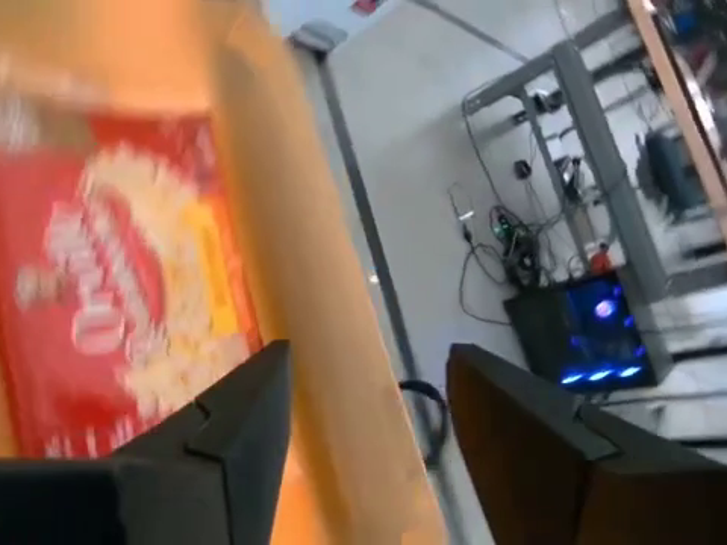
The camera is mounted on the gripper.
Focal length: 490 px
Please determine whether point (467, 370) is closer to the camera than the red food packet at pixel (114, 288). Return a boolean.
True
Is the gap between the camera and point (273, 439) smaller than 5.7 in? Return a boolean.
True
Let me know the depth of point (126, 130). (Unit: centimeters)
About 20 cm from the camera.
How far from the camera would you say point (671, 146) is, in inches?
115 in.
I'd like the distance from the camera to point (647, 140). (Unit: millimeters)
Roughly 2995 mm from the viewpoint.
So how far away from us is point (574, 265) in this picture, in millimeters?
Around 2474 mm.
